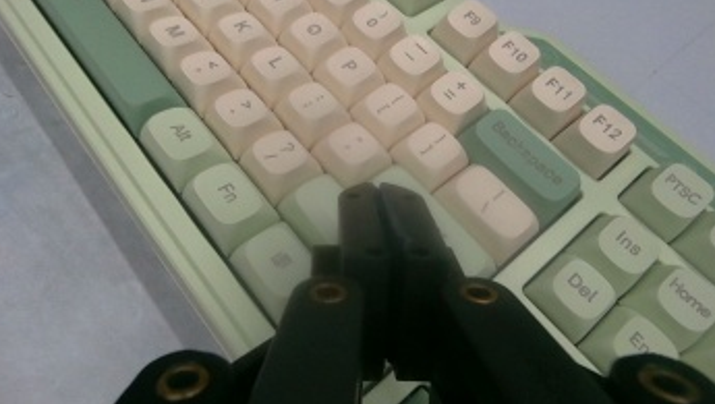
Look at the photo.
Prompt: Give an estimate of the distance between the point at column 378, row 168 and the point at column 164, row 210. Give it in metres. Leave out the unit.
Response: 0.060

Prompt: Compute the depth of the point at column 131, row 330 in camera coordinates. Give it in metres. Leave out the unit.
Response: 0.122

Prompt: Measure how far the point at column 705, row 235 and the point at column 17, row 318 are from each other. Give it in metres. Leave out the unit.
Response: 0.191

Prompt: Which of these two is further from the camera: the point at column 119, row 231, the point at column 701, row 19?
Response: point at column 701, row 19

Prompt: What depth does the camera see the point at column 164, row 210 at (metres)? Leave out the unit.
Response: 0.119

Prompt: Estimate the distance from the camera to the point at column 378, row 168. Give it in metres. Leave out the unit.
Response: 0.129

